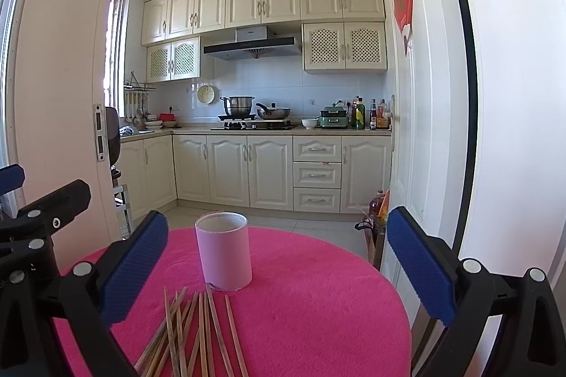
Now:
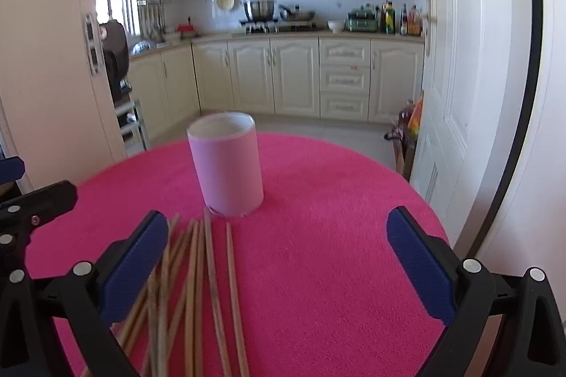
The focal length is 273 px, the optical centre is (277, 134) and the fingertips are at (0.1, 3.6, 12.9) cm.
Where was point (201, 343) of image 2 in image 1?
[214, 375]
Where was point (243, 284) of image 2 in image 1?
[242, 336]
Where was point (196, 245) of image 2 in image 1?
[203, 310]
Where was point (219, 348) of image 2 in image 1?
out of view
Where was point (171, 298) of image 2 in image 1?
[187, 345]
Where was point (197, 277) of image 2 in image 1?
[206, 331]
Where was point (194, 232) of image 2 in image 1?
[199, 300]
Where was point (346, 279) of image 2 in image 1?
[320, 331]
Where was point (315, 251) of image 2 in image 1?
[295, 313]
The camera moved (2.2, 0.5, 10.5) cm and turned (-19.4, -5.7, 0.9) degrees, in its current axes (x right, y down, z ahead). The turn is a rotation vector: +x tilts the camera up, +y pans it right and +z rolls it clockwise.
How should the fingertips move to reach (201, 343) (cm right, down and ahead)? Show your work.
Match in image 1: (214, 375)
Lens distortion: too large to triangulate
Estimated depth: about 16.0 cm
Right of the camera: about -6.0 cm
Down from the camera: about 16.4 cm
From the fingertips = (right, down, depth) - fingertips = (-6.0, 16.4, 16.0) - (0.1, 3.6, 12.9) = (-6.1, 12.8, 3.1) cm
Between the fingers? no
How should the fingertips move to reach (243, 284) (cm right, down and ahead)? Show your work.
Match in image 1: (242, 336)
Lens distortion: too large to triangulate
Estimated depth: about 22.5 cm
Right of the camera: about -3.2 cm
Down from the camera: about 14.1 cm
From the fingertips = (right, down, depth) - fingertips = (-3.2, 14.1, 22.5) - (0.1, 3.6, 12.9) = (-3.3, 10.5, 9.6) cm
Between the fingers? no
